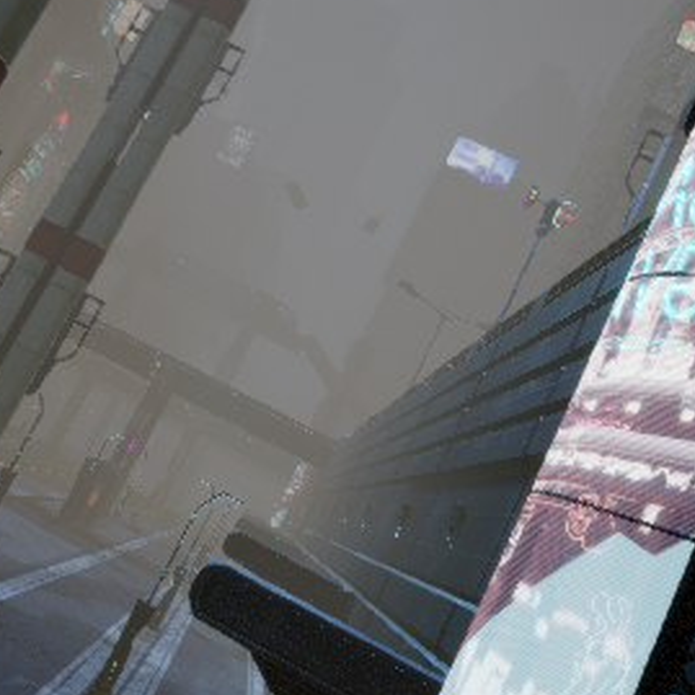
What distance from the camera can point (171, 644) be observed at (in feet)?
95.9

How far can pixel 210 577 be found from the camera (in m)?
9.77

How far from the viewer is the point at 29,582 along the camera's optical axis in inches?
1035

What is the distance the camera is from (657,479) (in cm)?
940

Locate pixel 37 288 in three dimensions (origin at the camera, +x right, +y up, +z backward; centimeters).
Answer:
(-901, 172, -2261)

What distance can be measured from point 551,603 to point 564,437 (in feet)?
12.4

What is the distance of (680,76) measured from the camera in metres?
69.7

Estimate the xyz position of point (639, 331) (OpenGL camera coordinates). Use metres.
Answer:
(3.77, 0.23, -11.93)

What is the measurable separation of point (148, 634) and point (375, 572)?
12.0m

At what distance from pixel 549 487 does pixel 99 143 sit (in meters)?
17.3

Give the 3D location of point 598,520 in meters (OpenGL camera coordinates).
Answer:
(2.78, -1.99, -10.26)

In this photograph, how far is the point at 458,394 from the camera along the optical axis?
22.0 m

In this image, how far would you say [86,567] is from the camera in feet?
114

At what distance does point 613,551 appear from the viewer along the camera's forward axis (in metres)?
9.51

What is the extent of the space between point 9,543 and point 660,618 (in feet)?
91.9

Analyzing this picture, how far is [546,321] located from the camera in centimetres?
1674

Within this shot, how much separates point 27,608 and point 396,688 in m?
17.0
